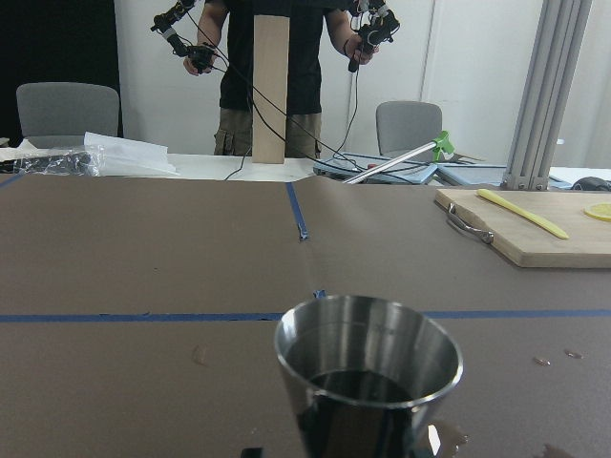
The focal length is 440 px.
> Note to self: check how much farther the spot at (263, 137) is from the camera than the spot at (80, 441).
1.048 metres
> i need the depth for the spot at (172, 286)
0.375 metres
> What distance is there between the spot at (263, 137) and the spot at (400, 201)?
0.711 metres
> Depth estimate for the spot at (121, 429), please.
0.231 metres
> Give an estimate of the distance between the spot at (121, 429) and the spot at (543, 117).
0.710 metres
